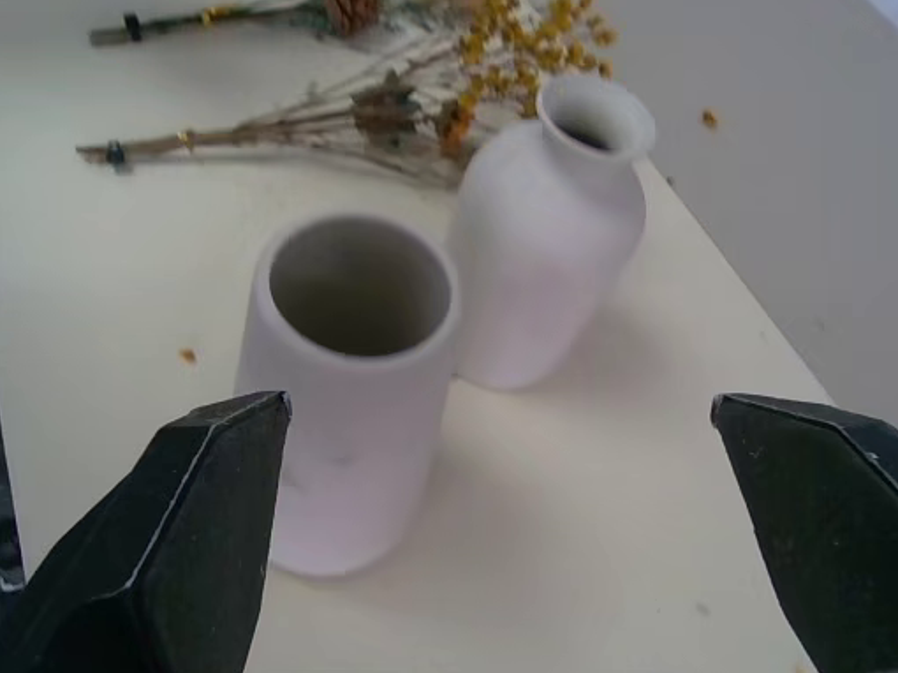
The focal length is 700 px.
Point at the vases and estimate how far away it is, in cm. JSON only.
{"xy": [351, 370], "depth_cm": 17.4}
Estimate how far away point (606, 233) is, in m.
0.270
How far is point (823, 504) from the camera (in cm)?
7.8
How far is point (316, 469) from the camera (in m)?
0.209
